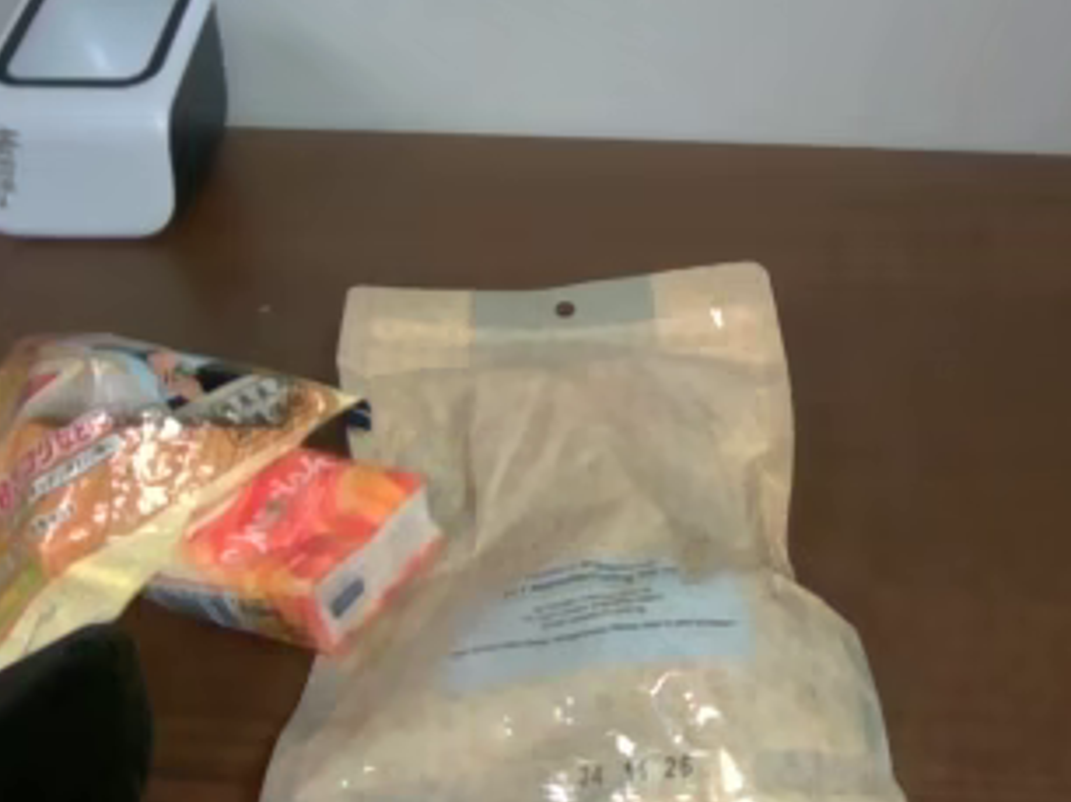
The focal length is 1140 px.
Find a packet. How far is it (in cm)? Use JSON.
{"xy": [292, 562], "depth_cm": 29.4}
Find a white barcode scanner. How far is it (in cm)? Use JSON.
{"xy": [89, 131], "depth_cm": 48.5}
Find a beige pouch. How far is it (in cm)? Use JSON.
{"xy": [603, 684], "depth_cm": 26.4}
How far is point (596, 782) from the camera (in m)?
0.254
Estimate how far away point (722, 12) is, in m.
0.607
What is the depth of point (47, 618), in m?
0.270
